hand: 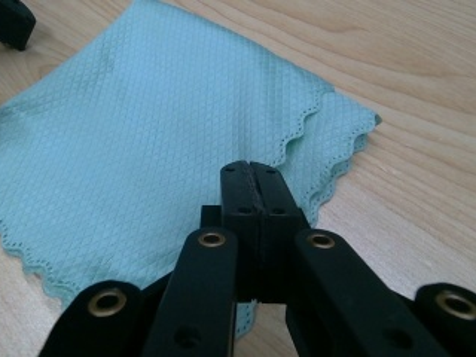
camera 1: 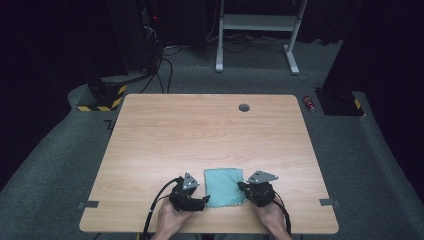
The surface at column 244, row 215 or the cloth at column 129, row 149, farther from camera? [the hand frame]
The cloth at column 129, row 149
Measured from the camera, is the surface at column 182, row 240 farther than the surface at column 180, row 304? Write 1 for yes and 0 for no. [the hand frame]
1
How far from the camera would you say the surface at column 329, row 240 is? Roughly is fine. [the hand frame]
~3 in
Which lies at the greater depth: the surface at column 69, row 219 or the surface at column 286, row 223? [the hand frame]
The surface at column 69, row 219
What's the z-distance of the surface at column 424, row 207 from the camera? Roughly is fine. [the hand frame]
~5 in
